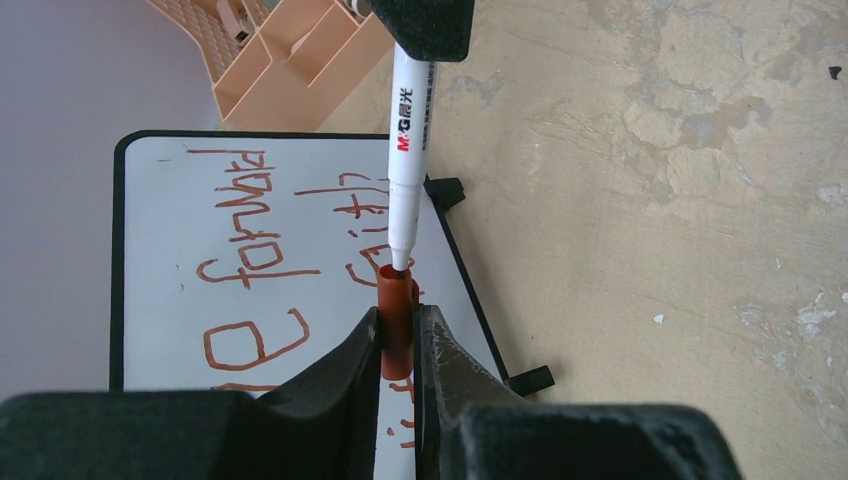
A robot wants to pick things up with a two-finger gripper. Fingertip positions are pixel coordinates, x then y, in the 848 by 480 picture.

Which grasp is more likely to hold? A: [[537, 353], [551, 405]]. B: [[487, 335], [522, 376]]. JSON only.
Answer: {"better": "A", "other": "finger_hits_object"}

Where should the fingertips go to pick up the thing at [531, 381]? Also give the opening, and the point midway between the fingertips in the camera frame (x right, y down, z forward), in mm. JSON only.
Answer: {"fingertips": [[531, 355], [558, 405]], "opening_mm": 34, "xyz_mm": [74, 87, 276]}

